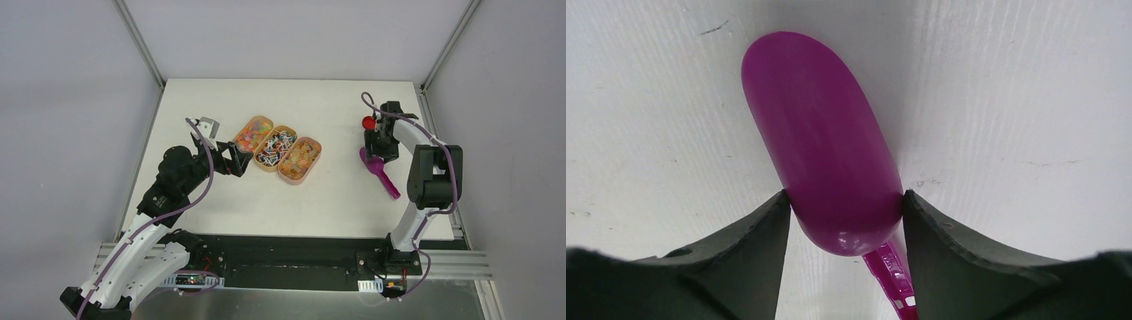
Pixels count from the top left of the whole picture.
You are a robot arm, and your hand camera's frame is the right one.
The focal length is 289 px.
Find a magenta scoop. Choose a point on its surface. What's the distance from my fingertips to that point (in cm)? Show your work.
Where the fingertips would meet: pixel (847, 196), depth ≈ 14.9 cm
Magenta scoop: pixel (819, 133), depth ≈ 12.4 cm
Ahead = object depth - fingertip depth = 12.4 - 14.9 = -2.5 cm
Right of the fingertips ≈ -1.1 cm
Down from the fingertips ≈ -3.0 cm
Straight-line distance = √(ahead² + right² + down²) = √((-2.5)² + (-1.1)² + (-3.0)²) = 4.1 cm
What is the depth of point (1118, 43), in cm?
12.7
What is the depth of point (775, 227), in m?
0.111
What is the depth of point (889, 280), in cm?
18.7
